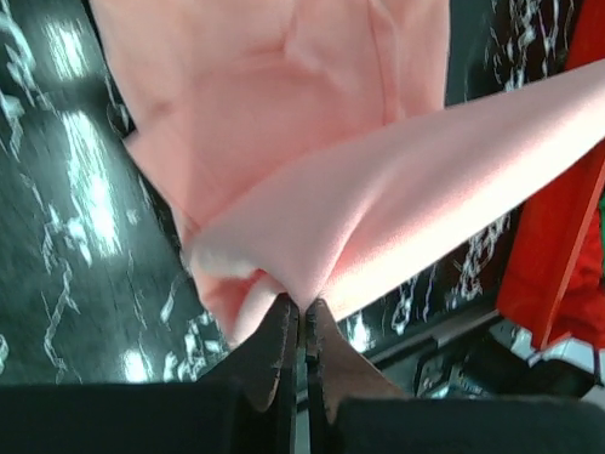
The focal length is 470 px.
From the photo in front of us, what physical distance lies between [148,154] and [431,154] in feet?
0.52

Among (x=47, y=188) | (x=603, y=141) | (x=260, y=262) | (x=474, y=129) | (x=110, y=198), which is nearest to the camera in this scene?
(x=260, y=262)

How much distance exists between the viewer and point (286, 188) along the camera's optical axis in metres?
0.18

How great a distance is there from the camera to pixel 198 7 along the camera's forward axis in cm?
24.3

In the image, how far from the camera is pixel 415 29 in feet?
1.07

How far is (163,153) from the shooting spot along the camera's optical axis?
10.39 inches

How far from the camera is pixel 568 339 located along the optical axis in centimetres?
55.3

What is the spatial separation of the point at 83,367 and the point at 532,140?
0.931 feet

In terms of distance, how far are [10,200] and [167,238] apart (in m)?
0.09

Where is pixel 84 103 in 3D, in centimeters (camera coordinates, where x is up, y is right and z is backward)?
(6.1, -10.9, -23.9)

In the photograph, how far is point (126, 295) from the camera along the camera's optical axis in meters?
0.29

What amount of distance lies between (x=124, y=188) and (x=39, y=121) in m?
0.05

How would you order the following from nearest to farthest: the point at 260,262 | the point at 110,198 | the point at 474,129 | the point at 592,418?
1. the point at 592,418
2. the point at 260,262
3. the point at 474,129
4. the point at 110,198

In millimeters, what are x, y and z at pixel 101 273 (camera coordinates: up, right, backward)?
(-28, -119, -280)

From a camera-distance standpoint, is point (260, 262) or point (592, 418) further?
point (260, 262)

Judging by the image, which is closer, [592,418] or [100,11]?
[592,418]

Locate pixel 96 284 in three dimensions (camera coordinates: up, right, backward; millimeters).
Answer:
(-34, -122, -281)

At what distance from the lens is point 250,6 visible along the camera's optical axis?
0.842ft

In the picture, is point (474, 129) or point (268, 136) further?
point (268, 136)

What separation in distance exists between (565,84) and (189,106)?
0.614 ft

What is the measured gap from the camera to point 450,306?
53.2 centimetres

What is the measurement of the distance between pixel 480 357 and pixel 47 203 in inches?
19.84

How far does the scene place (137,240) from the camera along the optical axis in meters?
0.28
